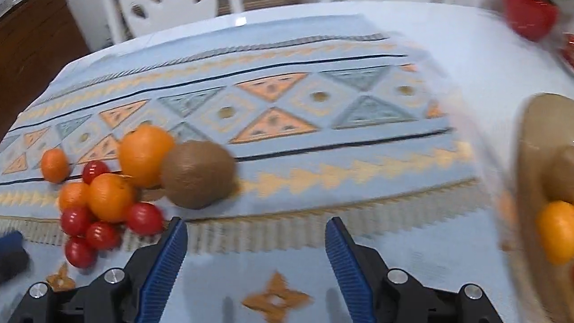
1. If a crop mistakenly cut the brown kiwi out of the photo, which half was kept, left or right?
right
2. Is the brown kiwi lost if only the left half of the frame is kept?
no
